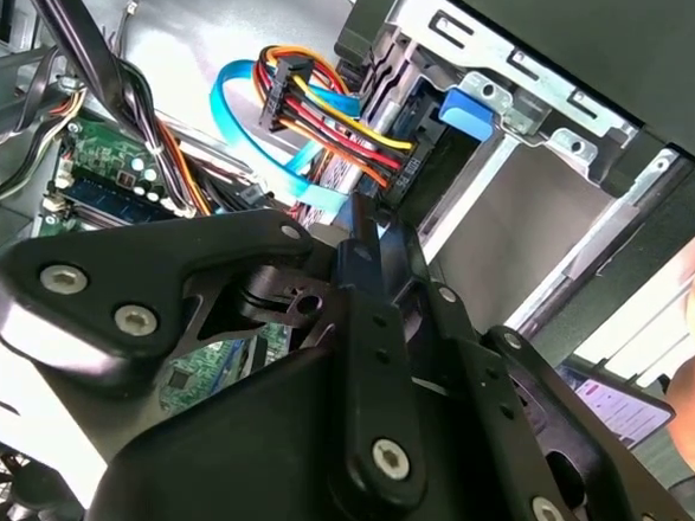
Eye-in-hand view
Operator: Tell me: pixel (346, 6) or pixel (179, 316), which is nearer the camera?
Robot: pixel (179, 316)
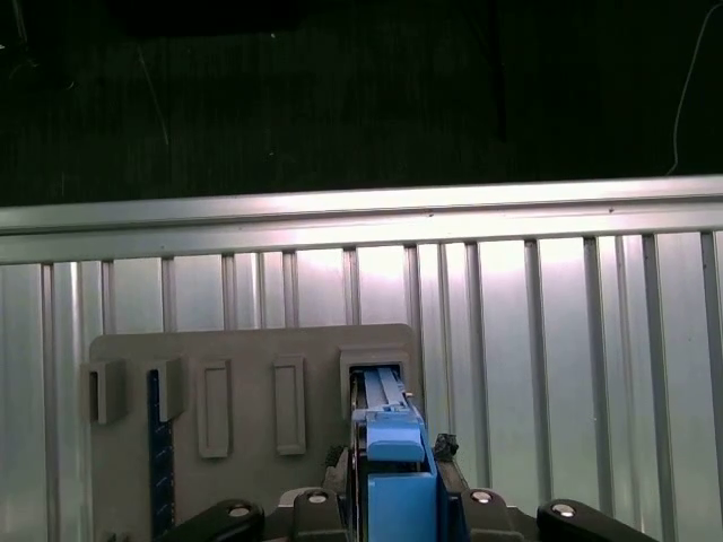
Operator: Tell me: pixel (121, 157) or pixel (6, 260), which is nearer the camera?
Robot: pixel (6, 260)
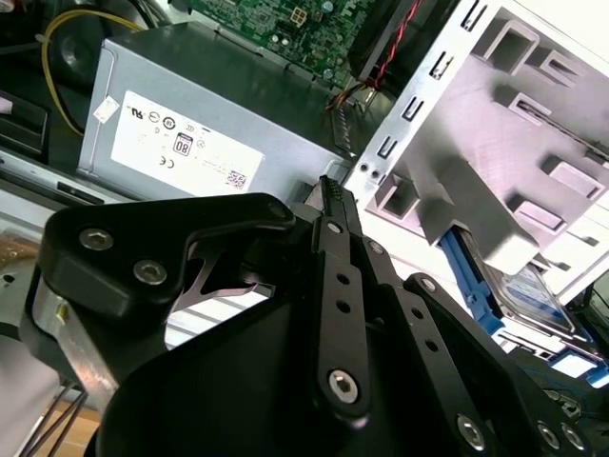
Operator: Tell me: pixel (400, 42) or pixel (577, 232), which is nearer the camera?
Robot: pixel (400, 42)
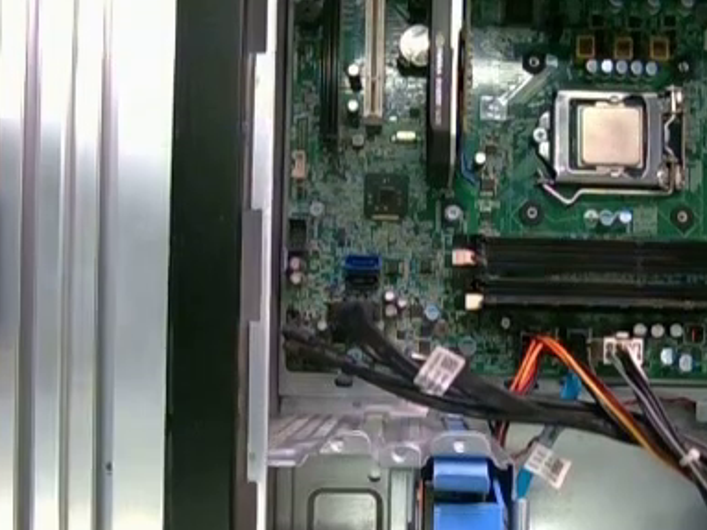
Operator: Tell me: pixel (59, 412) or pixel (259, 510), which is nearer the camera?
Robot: pixel (259, 510)
